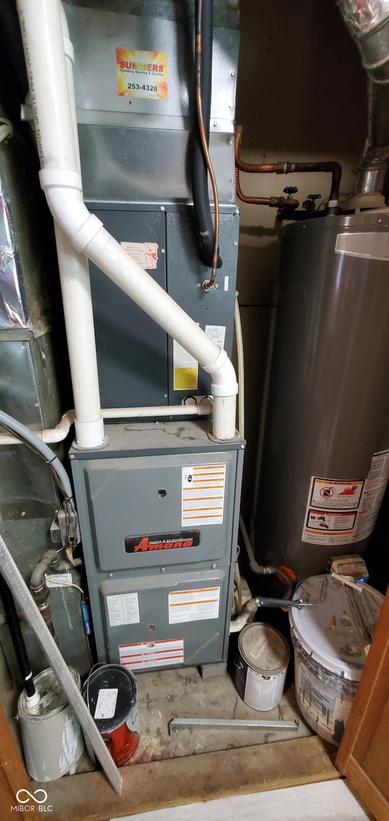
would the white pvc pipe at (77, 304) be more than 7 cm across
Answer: No
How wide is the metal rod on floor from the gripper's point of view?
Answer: 2.6 cm
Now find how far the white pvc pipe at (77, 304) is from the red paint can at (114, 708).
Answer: 94.5 cm
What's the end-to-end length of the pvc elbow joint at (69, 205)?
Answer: 14.4 cm
